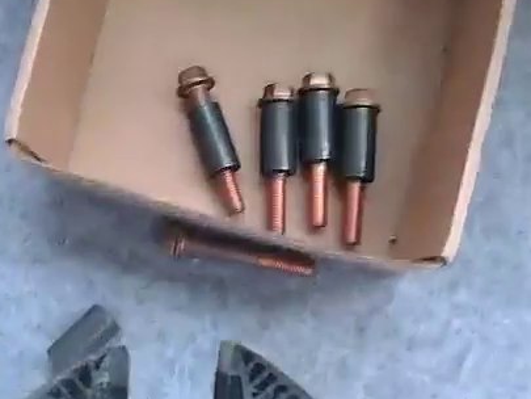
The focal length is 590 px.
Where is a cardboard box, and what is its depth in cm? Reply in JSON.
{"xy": [160, 8], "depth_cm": 31.3}
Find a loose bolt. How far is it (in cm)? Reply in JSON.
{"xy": [240, 252], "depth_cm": 29.5}
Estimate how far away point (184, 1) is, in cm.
31.3
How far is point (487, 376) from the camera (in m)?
0.278
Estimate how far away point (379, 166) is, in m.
0.293
